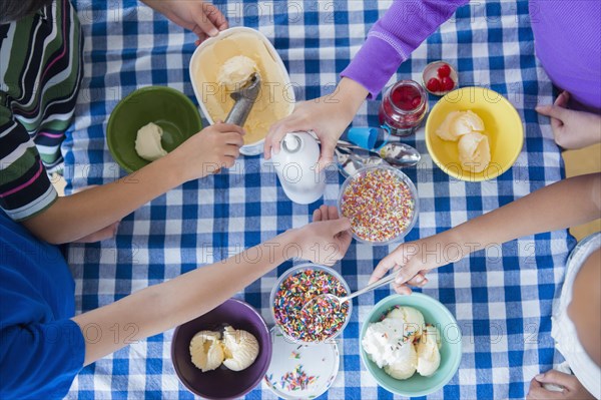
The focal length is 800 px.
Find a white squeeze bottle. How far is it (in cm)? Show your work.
Location: (299, 167)
Edges: (292, 132), (307, 204)
Span in pixels = √((307 - 292)² + (204 - 132)²) = 74 px
Real span ≈ 10.0 cm
Depth = focal length · real span / span in pixels = 800 · 10.0 / 74 = 108.1 cm
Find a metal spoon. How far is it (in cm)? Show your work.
Location: (350, 297)
Edges: (302, 309), (398, 274)
Span in pixels = √((398 - 302)² + (309 - 274)²) = 102 px
Real span ≈ 14.8 cm
Depth = focal length · real span / span in pixels = 800 · 14.8 / 102 = 116.1 cm
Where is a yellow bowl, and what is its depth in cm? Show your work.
Location: (494, 129)
Edges: (426, 133), (523, 130)
Span in pixels = √((523 - 426)² + (133 - 130)²) = 97 px
Real span ≈ 14.2 cm
Depth = focal length · real span / span in pixels = 800 · 14.2 / 97 = 117.1 cm
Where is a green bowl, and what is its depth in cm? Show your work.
Location: (145, 113)
Edges: (108, 143), (192, 102)
Span in pixels = √((192 - 108)² + (143 - 102)²) = 93 px
Real span ≈ 13.9 cm
Depth = focal length · real span / span in pixels = 800 · 13.9 / 93 = 119.6 cm
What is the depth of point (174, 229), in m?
1.202
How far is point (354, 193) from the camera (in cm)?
118.1
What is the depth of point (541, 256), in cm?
117.7
